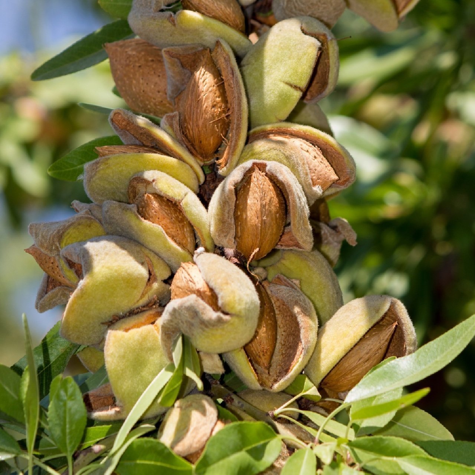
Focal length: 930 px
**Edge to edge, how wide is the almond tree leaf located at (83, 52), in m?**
0.011

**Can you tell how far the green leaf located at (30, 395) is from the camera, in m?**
0.270

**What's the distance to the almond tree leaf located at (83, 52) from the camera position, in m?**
0.382

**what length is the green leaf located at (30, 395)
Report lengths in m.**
0.045

